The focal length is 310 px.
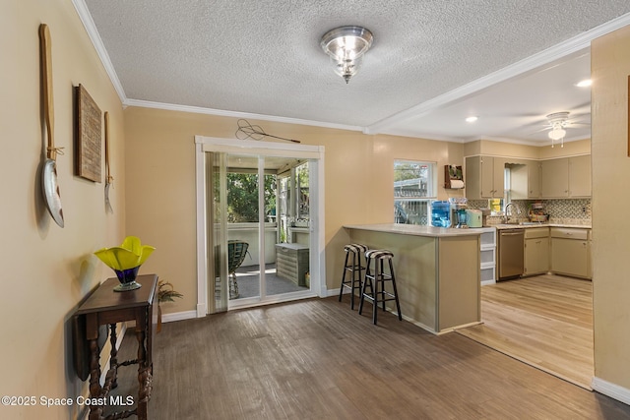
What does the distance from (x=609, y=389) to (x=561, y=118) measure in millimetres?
3474

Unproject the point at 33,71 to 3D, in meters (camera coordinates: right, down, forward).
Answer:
(-1.13, -0.56, 1.26)

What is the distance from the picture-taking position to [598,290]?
6.93 feet

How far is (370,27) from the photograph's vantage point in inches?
81.3

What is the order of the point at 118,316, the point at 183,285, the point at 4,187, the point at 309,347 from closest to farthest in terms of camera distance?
the point at 4,187 → the point at 118,316 → the point at 309,347 → the point at 183,285

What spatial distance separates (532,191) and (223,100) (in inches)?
227

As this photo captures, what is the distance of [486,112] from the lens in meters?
4.04

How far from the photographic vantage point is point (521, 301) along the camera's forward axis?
4090 millimetres

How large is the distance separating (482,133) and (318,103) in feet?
10.4

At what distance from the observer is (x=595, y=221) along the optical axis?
2137 millimetres

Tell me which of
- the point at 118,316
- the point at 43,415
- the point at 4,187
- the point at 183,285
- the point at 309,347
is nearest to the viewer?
the point at 4,187

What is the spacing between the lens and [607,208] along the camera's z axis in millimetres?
2055

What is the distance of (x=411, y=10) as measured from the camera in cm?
189

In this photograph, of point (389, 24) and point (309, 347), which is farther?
point (309, 347)

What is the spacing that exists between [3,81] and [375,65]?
234 centimetres

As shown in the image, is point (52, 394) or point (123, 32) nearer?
point (52, 394)

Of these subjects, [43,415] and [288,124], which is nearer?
[43,415]

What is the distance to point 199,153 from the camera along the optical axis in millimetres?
3658

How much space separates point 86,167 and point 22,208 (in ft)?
2.69

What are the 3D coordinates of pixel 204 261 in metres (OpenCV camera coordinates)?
(-1.31, 0.60, 3.68)

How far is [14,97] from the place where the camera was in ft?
3.62

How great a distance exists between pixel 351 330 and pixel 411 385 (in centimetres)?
101

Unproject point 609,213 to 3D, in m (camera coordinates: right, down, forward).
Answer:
(1.93, 0.03, 2.05)
